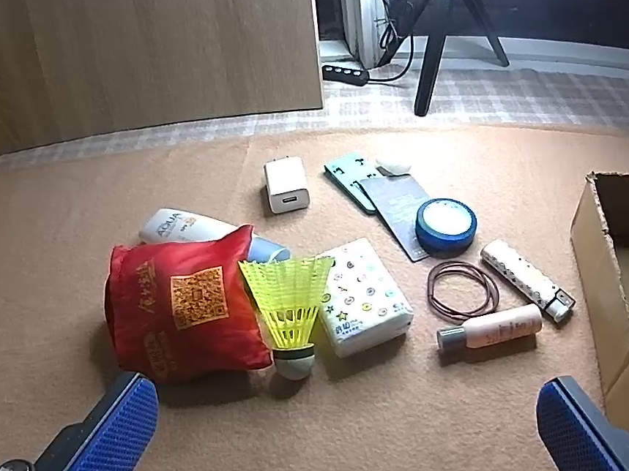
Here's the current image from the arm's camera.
If this photo were printed as a transparency, would the pink bottle at pixel (493, 329) appear on the left or right when viewed face-down?
a. right
b. left
Answer: b
If the camera pans steadily, which direction, left or right, keeps the white tube in view the longest?
a. left
b. right
Answer: a
Dragging the mouse pointer from the lighter to the tissue pack in this image, which way would it move, left or right?
a. right
b. left
Answer: b
In which direction, leftward or rightward from the camera, would a sideways sweep of the white tube bring it into contact with the pink bottle at pixel (493, 329)?
a. leftward
b. rightward
Answer: b
Would the left arm have the shorter reach to the lighter, if arms stood at the photo's left and right edges?
a. no
b. yes
Answer: a
